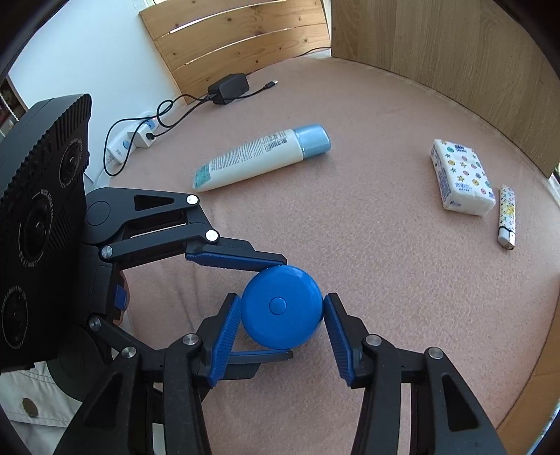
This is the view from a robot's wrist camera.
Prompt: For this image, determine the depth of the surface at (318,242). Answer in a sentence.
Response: The surface at (318,242) sits 16.6cm from the camera.

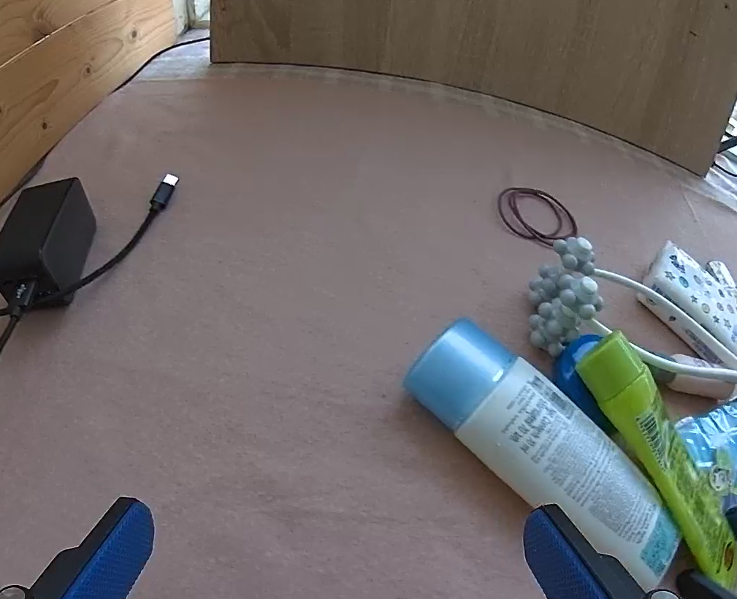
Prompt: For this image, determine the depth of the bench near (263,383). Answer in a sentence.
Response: The bench near (263,383) sits 18.3cm from the camera.

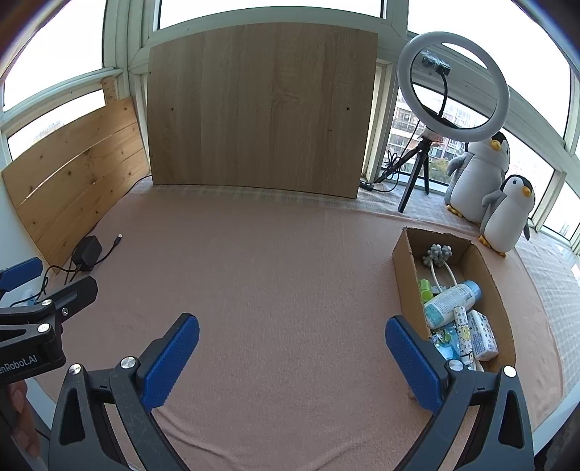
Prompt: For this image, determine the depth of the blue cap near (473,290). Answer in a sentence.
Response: The blue cap near (473,290) sits 25.9cm from the camera.

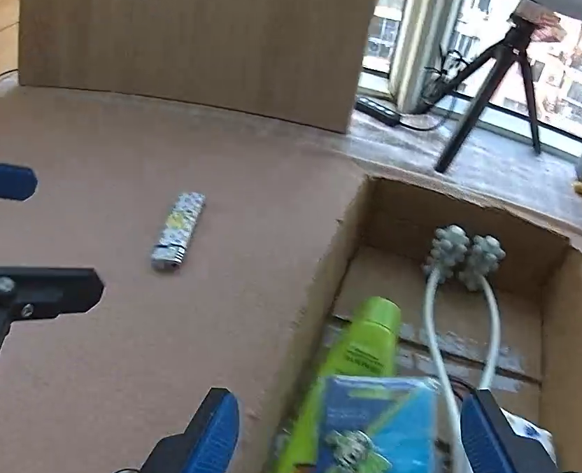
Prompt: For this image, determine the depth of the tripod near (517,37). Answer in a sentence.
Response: The tripod near (517,37) sits 38.5cm from the camera.

